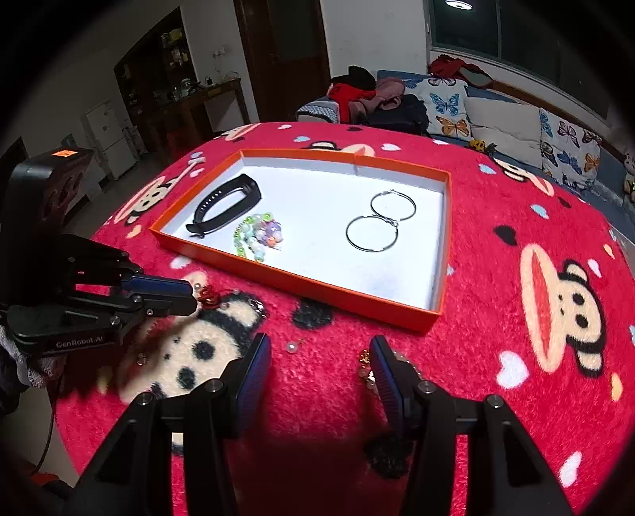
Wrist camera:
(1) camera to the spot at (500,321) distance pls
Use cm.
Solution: 14.1 cm.
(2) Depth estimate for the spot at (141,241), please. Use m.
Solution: 0.249 m.
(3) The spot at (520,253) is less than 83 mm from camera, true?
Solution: No.
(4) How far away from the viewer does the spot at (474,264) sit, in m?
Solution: 0.176 m.
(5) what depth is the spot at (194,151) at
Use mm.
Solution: 433 mm.
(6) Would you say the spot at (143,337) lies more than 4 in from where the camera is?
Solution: Yes.
